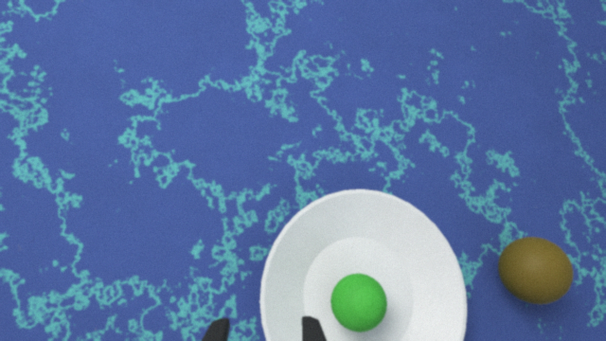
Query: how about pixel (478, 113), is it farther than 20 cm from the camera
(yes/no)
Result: Yes
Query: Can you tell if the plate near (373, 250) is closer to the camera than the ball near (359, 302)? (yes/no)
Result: No
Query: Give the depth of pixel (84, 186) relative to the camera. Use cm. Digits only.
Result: 31.3
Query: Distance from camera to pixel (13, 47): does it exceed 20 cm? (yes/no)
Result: Yes
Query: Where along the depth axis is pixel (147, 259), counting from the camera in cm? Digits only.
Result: 31.0
